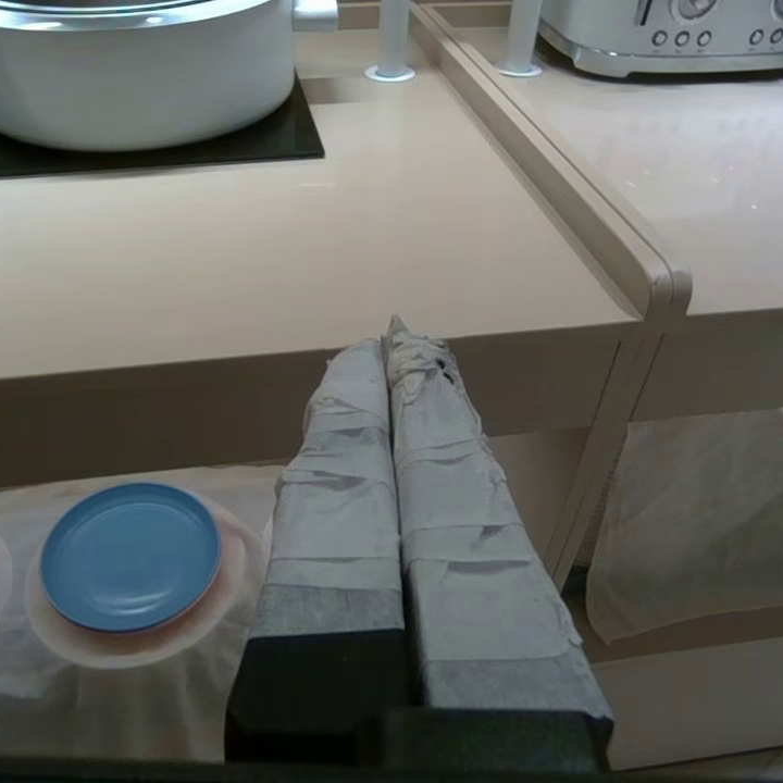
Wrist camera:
### Would you mind estimating how wide the blue plate near (129, 558) is (centimetres)? A rough figure will do. Leave out the unit.
19

### What's the depth to the blue plate near (129, 558) (centimetres)? A rough figure will do. Leave out the unit.
77

